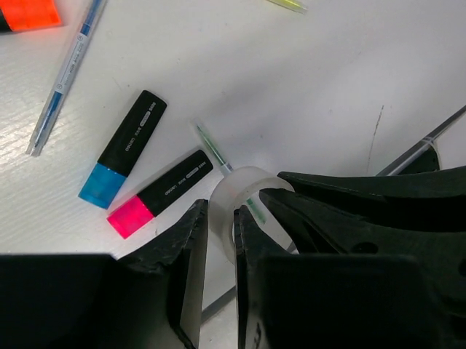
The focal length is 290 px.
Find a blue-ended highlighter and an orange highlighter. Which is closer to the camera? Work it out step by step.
Blue-ended highlighter: at (119, 158), depth ≈ 23.4 cm
Orange highlighter: at (20, 14), depth ≈ 19.3 cm
Compare the depths: 19.3 < 23.4
Closer: orange highlighter
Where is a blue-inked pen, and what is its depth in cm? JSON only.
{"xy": [67, 74], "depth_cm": 22.1}
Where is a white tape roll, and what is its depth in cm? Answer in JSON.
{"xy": [250, 179], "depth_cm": 14.7}
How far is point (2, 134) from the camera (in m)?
0.211
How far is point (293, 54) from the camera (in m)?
0.307
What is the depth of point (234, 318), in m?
0.327
